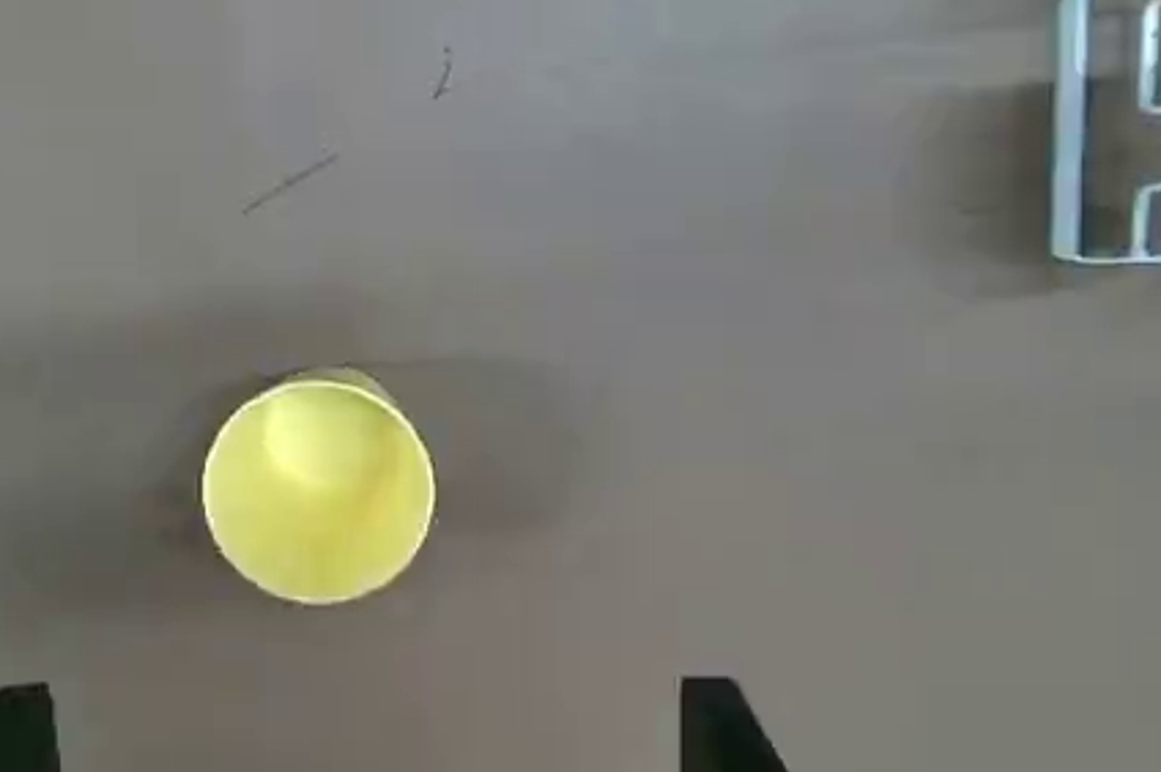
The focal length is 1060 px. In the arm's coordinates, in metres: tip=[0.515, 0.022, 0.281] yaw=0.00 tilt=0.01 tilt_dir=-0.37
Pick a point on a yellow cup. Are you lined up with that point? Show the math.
Yellow cup: pixel (319, 472)
Spot straight below the gripper: (408, 367)
Offset right in the picture ≈ -0.035 m
Offset up in the picture ≈ -0.038 m
Picture right, in the arm's axes = (cos(yaw), sin(yaw)) = (cos(0.00), sin(0.00)) = (1.000, 0.000)
Picture up, in the arm's axes = (-sin(yaw), cos(yaw)) = (0.000, 1.000)
Move = offset right * picture right + offset up * picture up = -0.035 * (1.000, 0.000) + (-0.038) * (0.000, 1.000) = (-0.035, -0.038) m
Target = tip + move = (0.515, 0.022) + (-0.035, -0.038) = (0.480, -0.016) m
Length of the move = sqrt((-0.035)^2 + (-0.038)^2) = 0.052 m
Lined up (within 0.02 m)? 0.052 >= 0.02, so no
